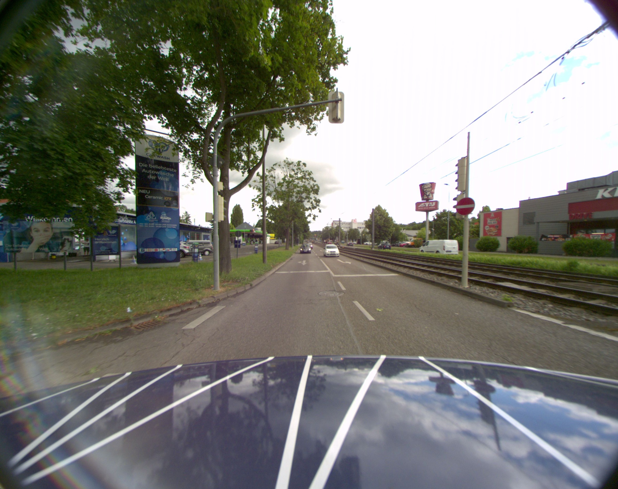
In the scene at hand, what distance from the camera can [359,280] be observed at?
905 centimetres

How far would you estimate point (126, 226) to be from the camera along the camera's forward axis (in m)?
26.0

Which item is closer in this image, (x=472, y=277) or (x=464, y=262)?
(x=472, y=277)

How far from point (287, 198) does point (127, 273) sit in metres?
24.1

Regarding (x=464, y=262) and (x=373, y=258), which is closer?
(x=464, y=262)

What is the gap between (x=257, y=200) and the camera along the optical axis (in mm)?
35103

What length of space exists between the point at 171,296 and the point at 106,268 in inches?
475

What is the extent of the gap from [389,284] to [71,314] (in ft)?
28.9

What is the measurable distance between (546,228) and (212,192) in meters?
41.9

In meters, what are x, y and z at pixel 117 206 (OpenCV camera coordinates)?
(-6.60, -1.36, 7.42)

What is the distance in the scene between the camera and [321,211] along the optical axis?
123 feet

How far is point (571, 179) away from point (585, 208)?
4770 mm

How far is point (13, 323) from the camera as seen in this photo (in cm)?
424

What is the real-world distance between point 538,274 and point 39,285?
20947 mm

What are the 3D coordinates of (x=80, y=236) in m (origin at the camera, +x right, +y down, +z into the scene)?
(-9.02, -0.42, 8.52)

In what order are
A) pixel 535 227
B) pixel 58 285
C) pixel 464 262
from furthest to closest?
pixel 535 227 > pixel 464 262 > pixel 58 285

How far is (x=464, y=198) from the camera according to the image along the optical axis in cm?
706

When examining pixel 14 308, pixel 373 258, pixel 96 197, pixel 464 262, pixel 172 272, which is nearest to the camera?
pixel 14 308

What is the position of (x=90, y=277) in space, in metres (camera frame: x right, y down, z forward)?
(-9.70, 1.36, 9.60)

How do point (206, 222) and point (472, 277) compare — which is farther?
point (472, 277)

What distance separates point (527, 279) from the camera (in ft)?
28.9

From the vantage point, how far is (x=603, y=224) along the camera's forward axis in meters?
24.5

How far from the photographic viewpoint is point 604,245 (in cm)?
2057
